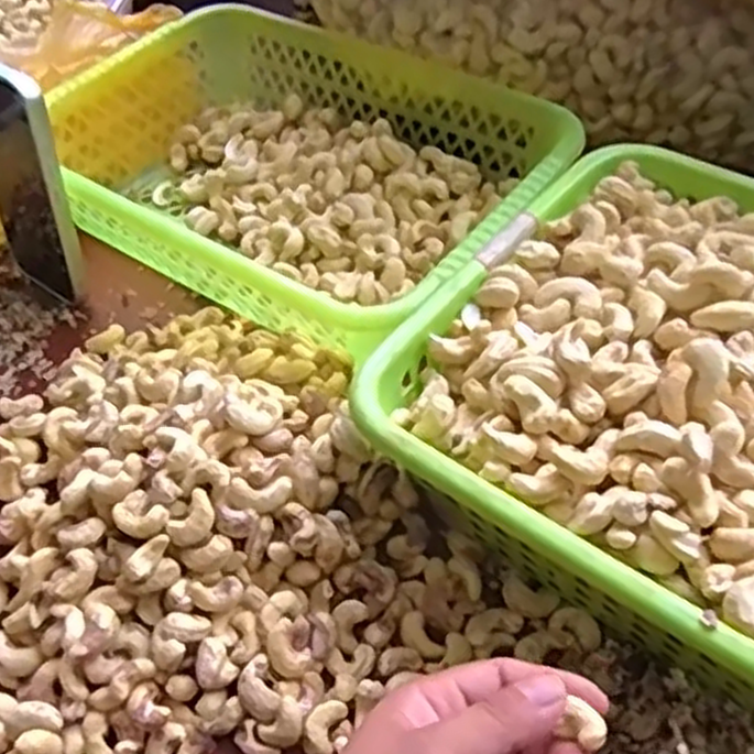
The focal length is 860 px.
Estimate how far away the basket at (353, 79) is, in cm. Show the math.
Opposite edges: (50, 92), (490, 242)
Physical span ≈ 30.5 cm
Span in pixels = √((490 − 50)² + (242 − 92)²) = 465 px
Depth = focal length × physical span ÷ span in pixels = 860 × 30.5 ÷ 465 = 56.4 cm
